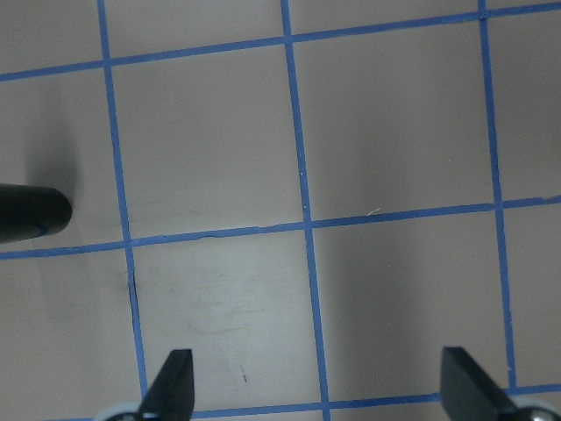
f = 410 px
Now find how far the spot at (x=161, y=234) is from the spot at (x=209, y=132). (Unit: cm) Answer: ~15.0 cm
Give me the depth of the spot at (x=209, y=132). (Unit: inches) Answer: ~20.9 in
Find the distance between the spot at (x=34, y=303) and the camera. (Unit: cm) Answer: ~55.2 cm
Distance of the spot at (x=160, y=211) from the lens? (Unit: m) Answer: ~0.537 m
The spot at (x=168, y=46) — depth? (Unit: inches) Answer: ~20.8 in
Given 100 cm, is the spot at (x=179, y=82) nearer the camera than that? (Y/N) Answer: Y
